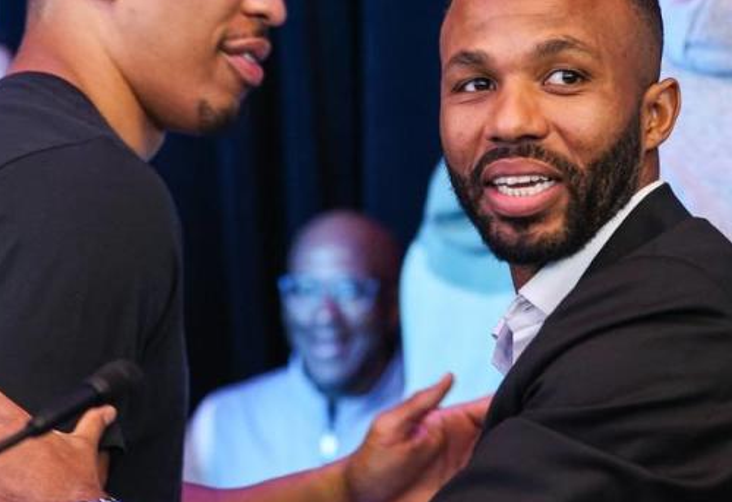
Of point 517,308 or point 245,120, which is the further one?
point 245,120

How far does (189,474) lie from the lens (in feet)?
12.8

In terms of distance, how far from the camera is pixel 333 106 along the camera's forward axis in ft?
13.0

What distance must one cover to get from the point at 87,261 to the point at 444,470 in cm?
65

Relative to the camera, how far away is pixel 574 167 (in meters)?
1.71

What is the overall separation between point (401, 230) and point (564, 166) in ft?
7.20

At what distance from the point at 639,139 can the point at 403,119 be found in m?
2.04

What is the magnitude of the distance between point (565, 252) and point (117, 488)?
44cm

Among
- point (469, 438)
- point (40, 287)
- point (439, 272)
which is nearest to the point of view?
point (40, 287)

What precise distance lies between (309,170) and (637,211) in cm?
229

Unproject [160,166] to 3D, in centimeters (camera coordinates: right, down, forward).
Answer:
(-41, -17, 410)

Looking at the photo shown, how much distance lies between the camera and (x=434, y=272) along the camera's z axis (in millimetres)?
3286

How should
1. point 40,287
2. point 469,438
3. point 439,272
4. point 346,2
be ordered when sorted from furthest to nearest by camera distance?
point 346,2, point 439,272, point 469,438, point 40,287

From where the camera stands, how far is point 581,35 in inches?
67.6

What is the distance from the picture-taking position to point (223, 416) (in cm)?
390

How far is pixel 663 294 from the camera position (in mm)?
1549

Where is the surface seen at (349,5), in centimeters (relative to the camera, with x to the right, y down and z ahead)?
(-3, -48, 394)

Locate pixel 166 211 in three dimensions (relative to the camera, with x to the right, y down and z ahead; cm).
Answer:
(-17, -3, 174)

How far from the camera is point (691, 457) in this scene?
1505 millimetres

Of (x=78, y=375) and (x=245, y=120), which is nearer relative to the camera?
(x=78, y=375)

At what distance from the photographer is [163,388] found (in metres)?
1.77

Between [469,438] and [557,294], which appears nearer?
[557,294]

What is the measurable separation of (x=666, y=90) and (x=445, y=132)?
7.9 inches
